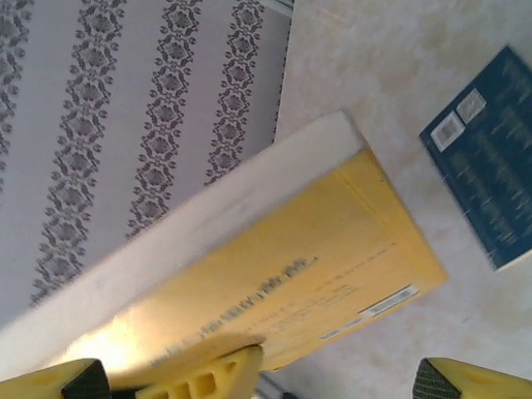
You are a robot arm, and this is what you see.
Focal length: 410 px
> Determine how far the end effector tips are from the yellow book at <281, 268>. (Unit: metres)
Approximately 0.045 meters
